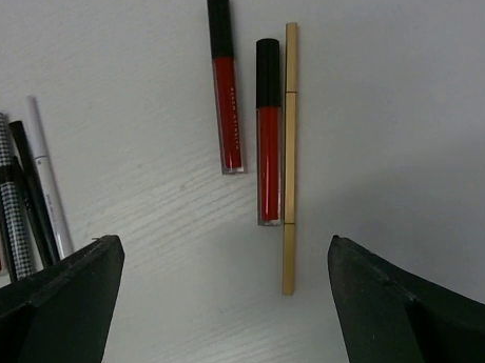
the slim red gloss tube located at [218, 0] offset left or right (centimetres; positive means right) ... -0.4
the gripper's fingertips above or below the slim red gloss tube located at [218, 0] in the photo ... below
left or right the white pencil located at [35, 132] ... left
